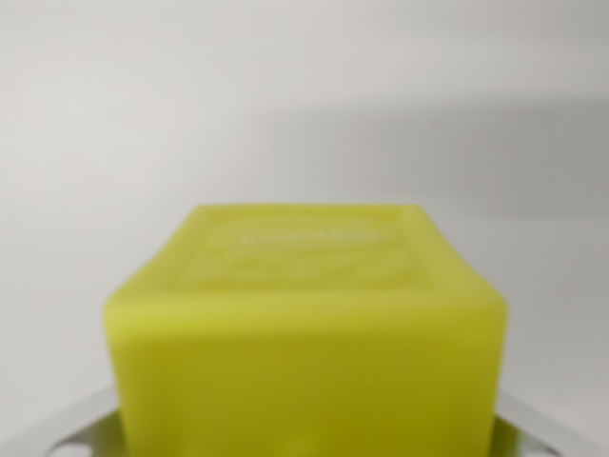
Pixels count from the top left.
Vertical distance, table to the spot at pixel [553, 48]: 0 inches.
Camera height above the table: 10 inches.
